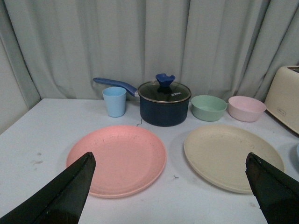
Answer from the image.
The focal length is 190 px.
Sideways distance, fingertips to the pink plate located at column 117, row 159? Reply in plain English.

About 87 mm left.

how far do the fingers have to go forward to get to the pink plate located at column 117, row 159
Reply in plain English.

Something like 261 mm.

